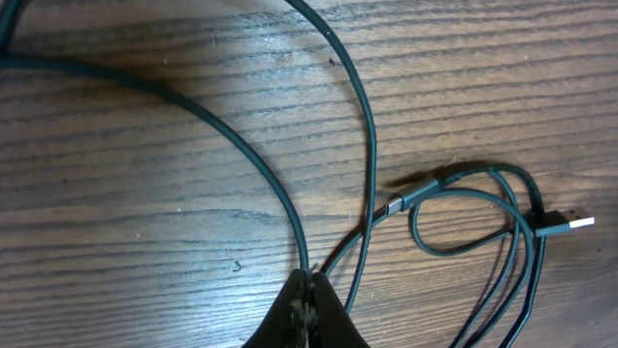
Seen from the camera, point column 130, row 87 lies at a depth of 112 mm.
Seen from the camera, point column 166, row 311 lies at a depth of 147 mm.
Seen from the camera, point column 174, row 59 lies at a depth of 113 mm.
Seen from the camera, point column 80, row 172 lies at a depth of 117 mm.
